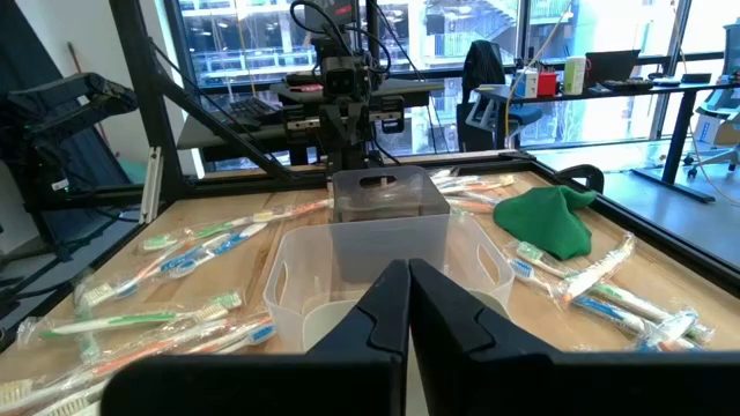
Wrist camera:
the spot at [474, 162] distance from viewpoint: 806 millimeters
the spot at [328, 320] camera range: 256 millimeters
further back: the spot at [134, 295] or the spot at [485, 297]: The spot at [134, 295]
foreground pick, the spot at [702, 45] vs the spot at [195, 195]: The spot at [195, 195]
